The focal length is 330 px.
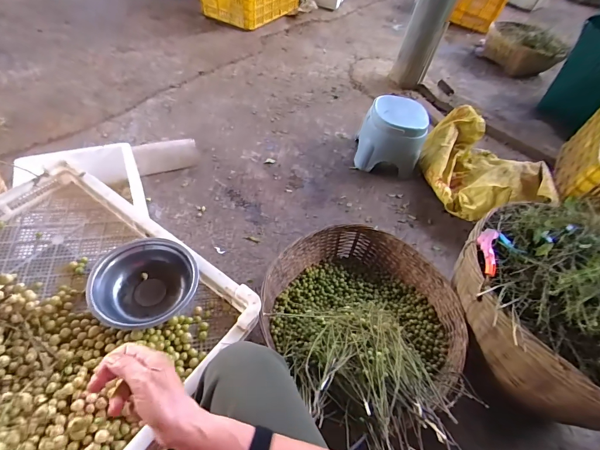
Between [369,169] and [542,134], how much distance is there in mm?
686

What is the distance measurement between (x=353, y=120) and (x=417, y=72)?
1.175 feet

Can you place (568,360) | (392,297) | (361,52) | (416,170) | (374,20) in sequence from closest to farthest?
(568,360), (392,297), (416,170), (361,52), (374,20)

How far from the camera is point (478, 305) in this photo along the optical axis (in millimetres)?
698

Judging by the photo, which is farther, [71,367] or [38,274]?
[38,274]

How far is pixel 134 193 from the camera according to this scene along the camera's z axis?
0.931 metres

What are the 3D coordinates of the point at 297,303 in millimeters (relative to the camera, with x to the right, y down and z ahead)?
(-5, 198, 837)

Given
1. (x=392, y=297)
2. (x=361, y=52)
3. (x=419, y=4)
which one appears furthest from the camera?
(x=361, y=52)

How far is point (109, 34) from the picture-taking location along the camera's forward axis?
1.567 metres

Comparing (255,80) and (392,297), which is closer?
(392,297)

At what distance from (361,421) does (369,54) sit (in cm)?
157.8

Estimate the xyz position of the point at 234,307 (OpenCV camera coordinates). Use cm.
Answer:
(-12.0, 15.3, 61.6)

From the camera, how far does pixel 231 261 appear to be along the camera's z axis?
0.973 meters

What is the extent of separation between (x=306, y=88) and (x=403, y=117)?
534 millimetres

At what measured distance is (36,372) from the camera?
49.8cm

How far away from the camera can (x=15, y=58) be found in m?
1.363

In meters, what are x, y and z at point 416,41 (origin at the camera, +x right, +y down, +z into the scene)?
(0.477, -0.751, 1.362)

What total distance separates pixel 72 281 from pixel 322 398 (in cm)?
51.7

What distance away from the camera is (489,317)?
25.95 inches

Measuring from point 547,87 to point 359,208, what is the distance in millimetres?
1067

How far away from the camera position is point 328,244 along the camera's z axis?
35.91 inches

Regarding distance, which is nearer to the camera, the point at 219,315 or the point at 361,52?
the point at 219,315

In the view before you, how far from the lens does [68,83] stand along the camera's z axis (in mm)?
1295
